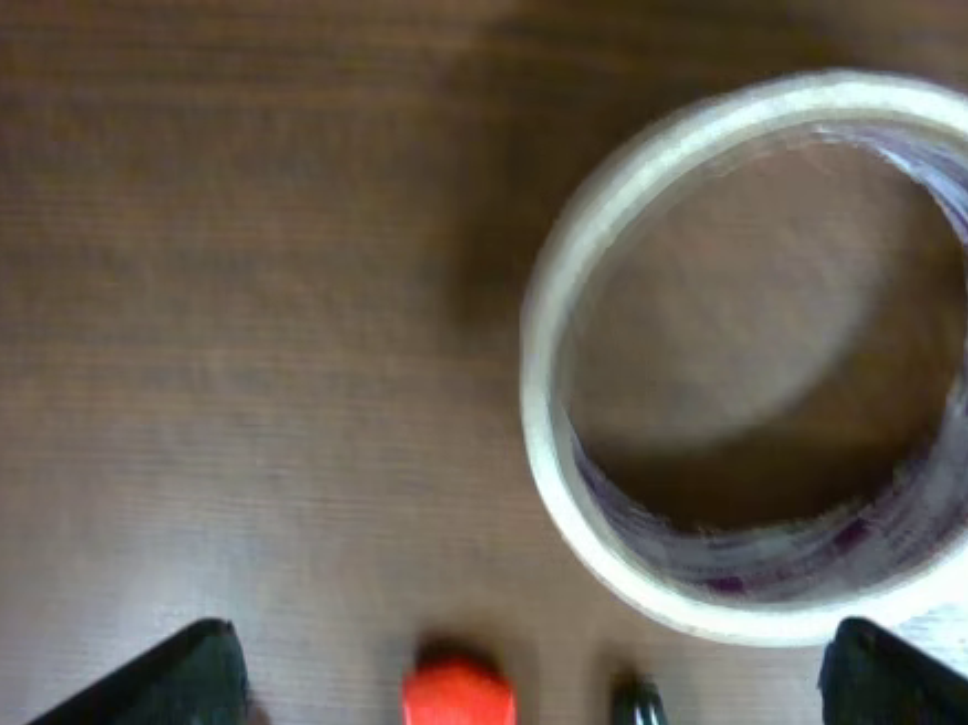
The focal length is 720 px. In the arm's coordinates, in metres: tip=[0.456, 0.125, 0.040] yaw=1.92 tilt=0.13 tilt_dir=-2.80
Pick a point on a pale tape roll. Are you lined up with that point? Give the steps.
Pale tape roll: pixel (756, 586)
Spot straight below the gripper: (537, 482)
Error right in the image ≈ 0.040 m
Error up in the image ≈ -0.012 m
Image right, in the arm's axes = (cos(yaw), sin(yaw)) = (cos(1.92), sin(1.92)) = (-0.342, 0.940)
Image up, in the arm's axes = (-sin(yaw), cos(yaw)) = (-0.940, -0.342)
Move = error right × image right + error up × image up = 0.040 × (-0.342, 0.940) + (-0.012) × (-0.940, -0.342) = (-0.002, 0.042) m
Goal = tip + move = (0.456, 0.125) + (-0.002, 0.042) = (0.454, 0.167) m
Length of the move = √((-0.002)² + 0.042²) = 0.042 m
Lined up (within 0.02 m)? 0.042 ≥ 0.02, so no
